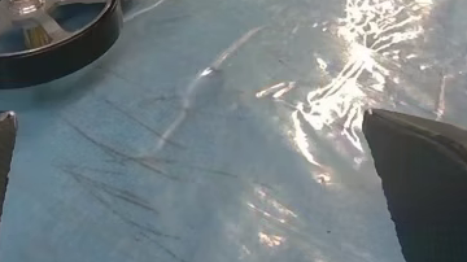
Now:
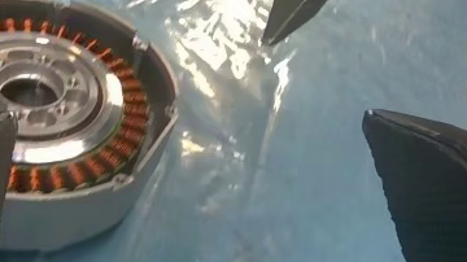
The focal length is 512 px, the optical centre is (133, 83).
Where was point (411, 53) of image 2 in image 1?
out of view
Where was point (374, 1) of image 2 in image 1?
out of view
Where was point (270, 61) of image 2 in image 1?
hidden
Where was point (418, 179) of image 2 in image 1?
on the gripper
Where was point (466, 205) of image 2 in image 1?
on the gripper
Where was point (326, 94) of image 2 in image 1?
out of view
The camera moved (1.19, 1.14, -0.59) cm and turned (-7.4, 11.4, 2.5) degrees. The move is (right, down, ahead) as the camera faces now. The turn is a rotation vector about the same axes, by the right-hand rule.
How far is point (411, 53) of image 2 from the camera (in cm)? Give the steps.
Same point in image 1: out of view, so can't triangulate
Depth by eye: about 29.4 cm
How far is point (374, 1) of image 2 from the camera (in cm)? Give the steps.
Same point in image 1: out of view, so can't triangulate
Depth by eye: about 33.2 cm
